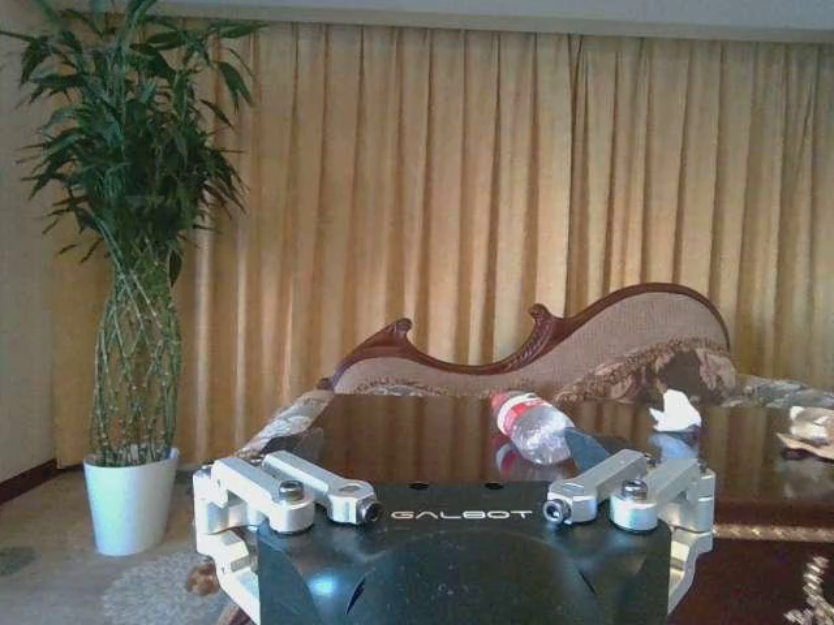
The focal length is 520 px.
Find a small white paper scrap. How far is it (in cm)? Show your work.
Position in the image: (679, 417)
Edge pixels: (652, 416), (691, 406)
Apparent size = sqrt((691 - 652)^2 + (416 - 406)^2) = 40 px
Actual size ≈ 5.9 cm
Distance from the camera = focal length * actual size / apparent size = 520 * 5.9 / 40 = 76.7 cm
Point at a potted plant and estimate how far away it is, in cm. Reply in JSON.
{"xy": [143, 175], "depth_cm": 186.2}
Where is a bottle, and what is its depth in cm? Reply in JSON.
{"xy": [531, 422], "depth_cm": 62.7}
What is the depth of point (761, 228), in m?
2.68
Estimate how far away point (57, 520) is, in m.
2.15
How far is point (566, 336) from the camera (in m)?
2.14
